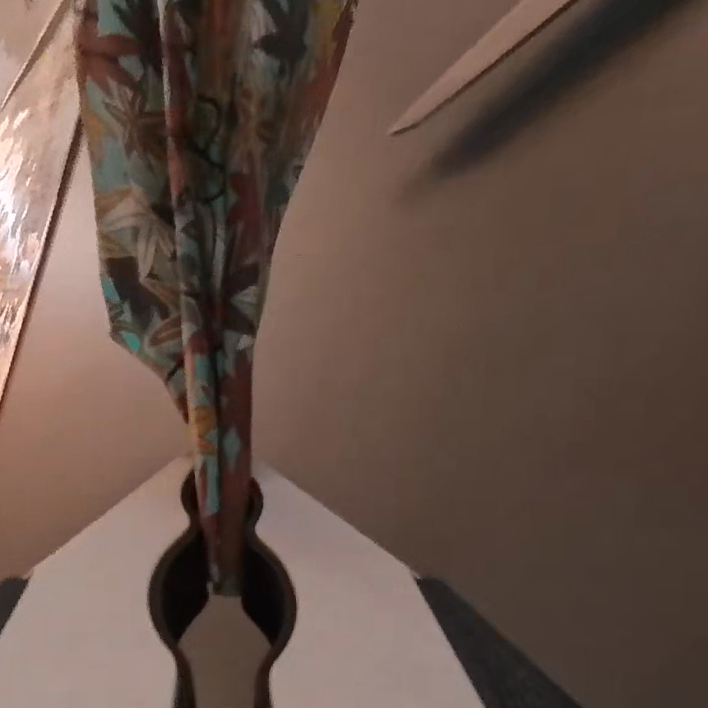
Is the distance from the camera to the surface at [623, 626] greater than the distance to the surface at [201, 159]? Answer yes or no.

Yes.

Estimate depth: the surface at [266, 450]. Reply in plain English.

Somewhere near 209 mm.

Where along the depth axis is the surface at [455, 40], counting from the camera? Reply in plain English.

Somewhere near 228 mm.

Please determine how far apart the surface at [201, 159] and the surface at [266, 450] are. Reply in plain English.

Close to 115 mm.

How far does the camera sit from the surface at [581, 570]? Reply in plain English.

Roughly 145 mm.

